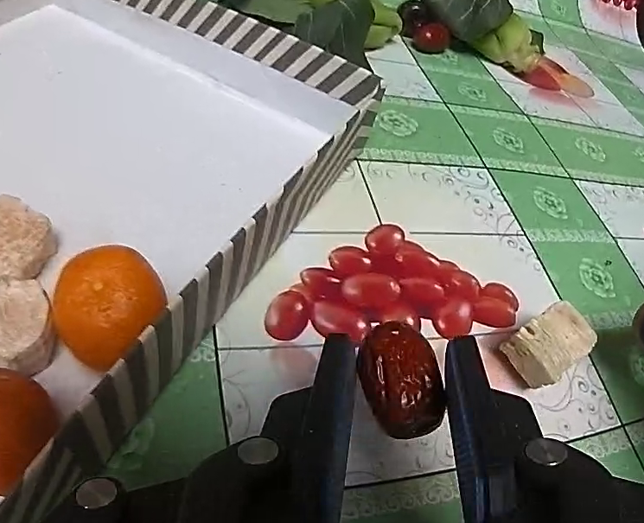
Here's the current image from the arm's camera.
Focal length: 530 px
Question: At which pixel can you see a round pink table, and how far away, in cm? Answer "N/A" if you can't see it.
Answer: N/A

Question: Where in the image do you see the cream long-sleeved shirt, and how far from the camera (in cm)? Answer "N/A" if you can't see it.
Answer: N/A

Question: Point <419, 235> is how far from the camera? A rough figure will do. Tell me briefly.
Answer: 21 cm from the camera.

